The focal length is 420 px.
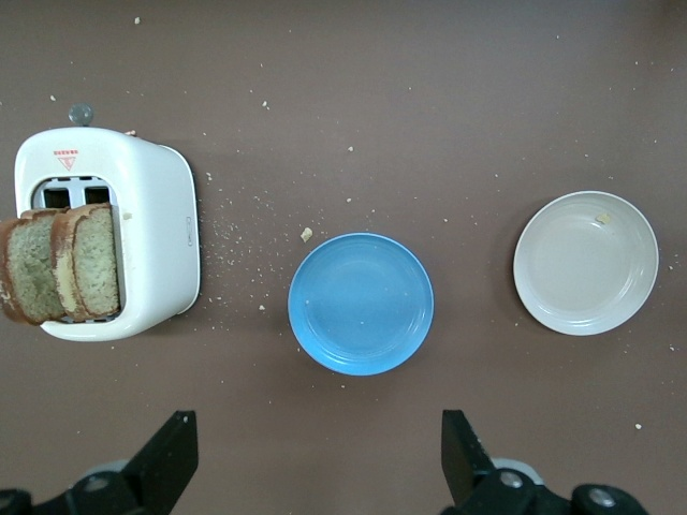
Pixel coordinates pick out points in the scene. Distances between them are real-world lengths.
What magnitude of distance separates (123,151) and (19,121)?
28.0 centimetres

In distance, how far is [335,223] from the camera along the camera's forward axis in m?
0.58

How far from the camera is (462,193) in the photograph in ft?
1.88

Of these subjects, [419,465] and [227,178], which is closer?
[227,178]

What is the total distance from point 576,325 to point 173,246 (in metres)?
0.55

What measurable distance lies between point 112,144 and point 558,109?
55.0 centimetres

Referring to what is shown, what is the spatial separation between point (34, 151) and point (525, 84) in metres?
0.58

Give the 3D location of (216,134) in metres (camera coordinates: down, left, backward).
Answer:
(-0.174, 0.178, -0.565)

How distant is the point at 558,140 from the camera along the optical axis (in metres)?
0.56

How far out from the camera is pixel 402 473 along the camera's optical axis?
0.62 m

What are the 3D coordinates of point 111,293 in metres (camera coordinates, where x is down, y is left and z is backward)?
(0.031, 0.235, -0.412)

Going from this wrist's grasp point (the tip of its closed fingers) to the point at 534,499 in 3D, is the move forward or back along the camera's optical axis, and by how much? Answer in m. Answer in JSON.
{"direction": "back", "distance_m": 0.067}

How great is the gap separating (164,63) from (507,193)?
49.7 centimetres

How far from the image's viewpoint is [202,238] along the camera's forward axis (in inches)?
22.86

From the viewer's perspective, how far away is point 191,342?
59.8cm

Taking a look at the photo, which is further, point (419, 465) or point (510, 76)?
point (419, 465)

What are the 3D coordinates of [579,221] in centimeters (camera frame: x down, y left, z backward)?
(-5.6, -31.9, -56.9)

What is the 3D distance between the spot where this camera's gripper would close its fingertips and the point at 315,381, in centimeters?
45.5

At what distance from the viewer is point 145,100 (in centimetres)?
56.1

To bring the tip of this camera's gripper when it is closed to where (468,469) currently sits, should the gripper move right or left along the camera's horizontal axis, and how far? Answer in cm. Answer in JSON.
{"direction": "right", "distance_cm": 4.4}

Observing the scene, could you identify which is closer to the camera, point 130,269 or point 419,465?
point 130,269

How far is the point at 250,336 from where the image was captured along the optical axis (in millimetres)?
597

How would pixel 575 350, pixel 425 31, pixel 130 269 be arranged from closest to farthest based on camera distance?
pixel 130 269 → pixel 425 31 → pixel 575 350

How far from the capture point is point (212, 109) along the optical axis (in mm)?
562

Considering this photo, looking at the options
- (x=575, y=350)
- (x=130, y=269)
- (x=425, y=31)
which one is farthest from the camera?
(x=575, y=350)

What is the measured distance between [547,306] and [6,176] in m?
0.78

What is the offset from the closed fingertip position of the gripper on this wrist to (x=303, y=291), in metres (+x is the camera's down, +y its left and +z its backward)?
(-0.022, 0.050, -0.412)
